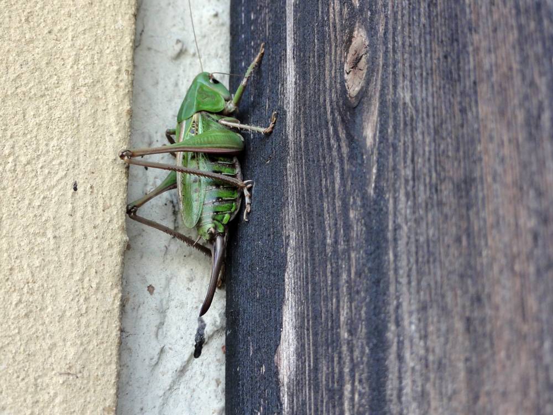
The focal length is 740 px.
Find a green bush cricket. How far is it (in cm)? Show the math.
Position in the image: (203, 167)
Opposite edges: (196, 43), (201, 314)
Span in the image = √((201 - 196)² + (314 - 43)²) = 271 px
Real span ≈ 6.5 cm
Depth = focal length · real span / span in the image = 740 · 6.5 / 271 = 17.7 cm
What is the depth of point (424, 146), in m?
0.12
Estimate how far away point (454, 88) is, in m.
0.11
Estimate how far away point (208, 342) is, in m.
0.18
